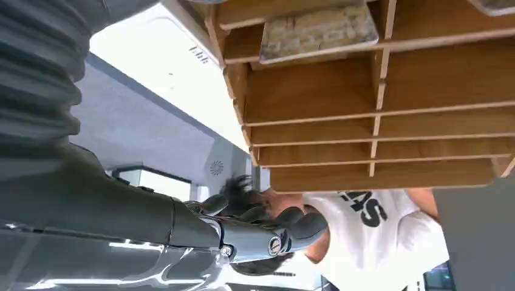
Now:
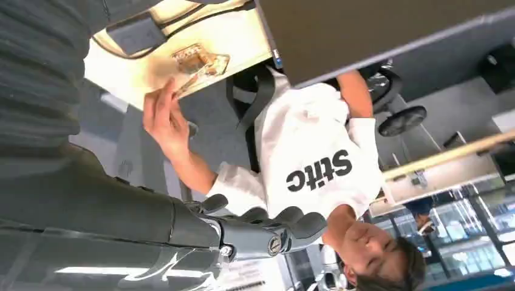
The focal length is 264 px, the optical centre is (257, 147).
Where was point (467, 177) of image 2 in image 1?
out of view
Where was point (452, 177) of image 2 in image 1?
out of view
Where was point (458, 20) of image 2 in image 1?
out of view
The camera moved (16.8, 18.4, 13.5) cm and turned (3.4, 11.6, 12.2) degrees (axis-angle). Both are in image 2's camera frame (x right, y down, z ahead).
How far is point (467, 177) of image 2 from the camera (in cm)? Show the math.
Match in image 1: out of view, so can't triangulate
Depth by eye ≈ 209.1 cm
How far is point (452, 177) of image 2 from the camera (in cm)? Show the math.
Match in image 1: out of view, so can't triangulate
Depth by eye ≈ 213.3 cm
